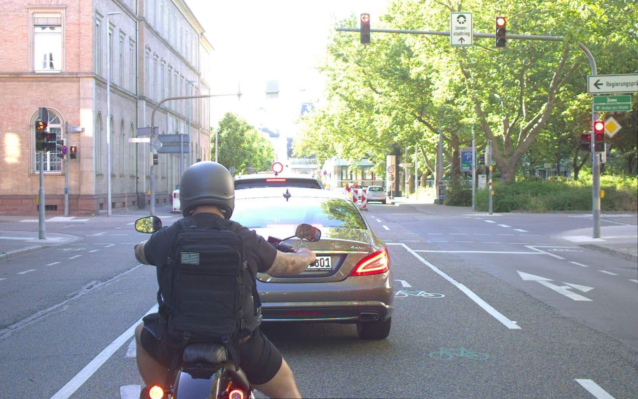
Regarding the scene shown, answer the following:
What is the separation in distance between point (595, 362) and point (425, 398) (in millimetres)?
2372

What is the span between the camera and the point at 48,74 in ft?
158

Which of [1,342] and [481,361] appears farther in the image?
[1,342]

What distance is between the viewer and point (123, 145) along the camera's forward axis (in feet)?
177

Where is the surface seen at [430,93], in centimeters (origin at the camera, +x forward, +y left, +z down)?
(7195, -716, -637)

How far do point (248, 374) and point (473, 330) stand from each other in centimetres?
687

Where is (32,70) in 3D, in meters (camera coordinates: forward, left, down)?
(48.35, 12.08, -5.26)

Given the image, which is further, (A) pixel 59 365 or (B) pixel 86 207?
(B) pixel 86 207

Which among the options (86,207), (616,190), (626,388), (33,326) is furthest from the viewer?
(616,190)

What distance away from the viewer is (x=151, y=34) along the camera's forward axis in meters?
60.7

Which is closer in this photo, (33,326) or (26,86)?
(33,326)

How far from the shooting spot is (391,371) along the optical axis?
30.5 feet

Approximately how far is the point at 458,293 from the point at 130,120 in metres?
41.5

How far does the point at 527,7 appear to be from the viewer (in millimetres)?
48992

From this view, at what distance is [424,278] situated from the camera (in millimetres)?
17622

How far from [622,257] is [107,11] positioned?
30.9 m

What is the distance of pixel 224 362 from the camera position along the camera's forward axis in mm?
4756

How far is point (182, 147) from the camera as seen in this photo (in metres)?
64.8

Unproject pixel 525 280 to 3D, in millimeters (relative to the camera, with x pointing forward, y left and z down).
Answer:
(17759, -3253, 1316)

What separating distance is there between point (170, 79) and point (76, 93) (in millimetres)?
19444

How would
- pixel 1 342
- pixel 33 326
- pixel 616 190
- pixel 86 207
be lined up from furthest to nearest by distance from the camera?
pixel 616 190, pixel 86 207, pixel 33 326, pixel 1 342

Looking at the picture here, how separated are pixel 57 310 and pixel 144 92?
4558cm

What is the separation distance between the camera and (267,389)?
525 centimetres
